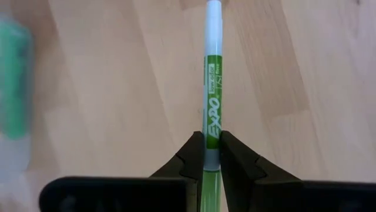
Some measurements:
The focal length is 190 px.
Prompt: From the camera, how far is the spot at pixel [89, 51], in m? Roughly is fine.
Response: Approximately 0.21 meters.

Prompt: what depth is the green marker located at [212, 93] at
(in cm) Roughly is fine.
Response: About 10 centimeters from the camera.

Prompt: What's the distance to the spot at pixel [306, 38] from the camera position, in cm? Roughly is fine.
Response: Depth: 19 centimeters.

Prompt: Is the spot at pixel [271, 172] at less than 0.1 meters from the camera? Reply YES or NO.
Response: YES.

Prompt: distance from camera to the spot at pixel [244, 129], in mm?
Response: That's 195 millimeters.

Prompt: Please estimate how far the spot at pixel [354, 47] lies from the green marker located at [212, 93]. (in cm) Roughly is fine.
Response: Roughly 18 centimeters in a straight line.

